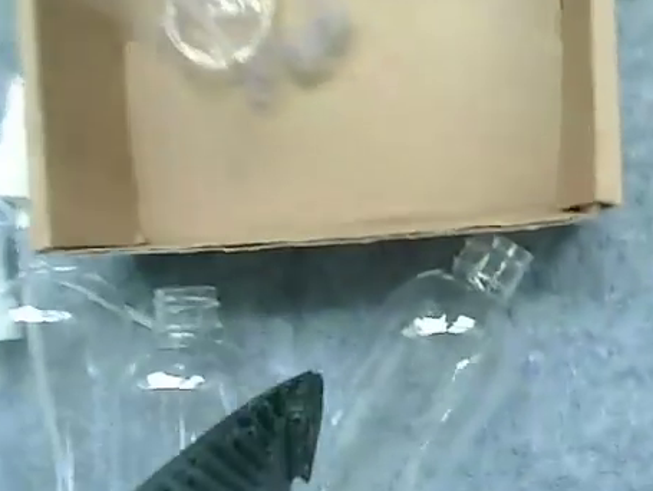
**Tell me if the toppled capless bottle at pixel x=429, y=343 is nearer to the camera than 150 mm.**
No

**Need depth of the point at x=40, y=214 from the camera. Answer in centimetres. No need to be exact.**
18 cm

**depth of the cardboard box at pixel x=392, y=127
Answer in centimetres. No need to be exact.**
20 cm

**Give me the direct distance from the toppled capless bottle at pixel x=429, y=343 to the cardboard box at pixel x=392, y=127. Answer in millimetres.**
67 mm

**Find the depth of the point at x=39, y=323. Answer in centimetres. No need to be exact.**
23 cm

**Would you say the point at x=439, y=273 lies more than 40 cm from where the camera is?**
No

